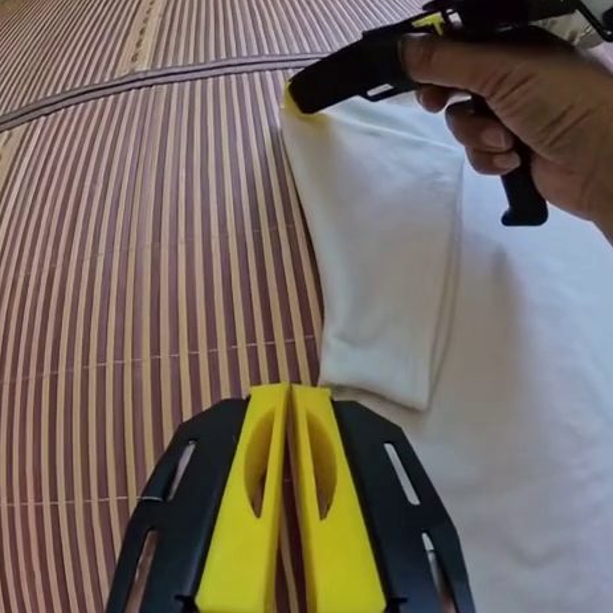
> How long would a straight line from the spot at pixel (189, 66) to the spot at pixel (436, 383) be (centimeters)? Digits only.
54.6
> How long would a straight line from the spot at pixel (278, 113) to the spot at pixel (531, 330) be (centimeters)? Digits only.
37.2
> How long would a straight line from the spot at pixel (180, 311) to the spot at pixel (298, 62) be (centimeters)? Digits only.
42.9
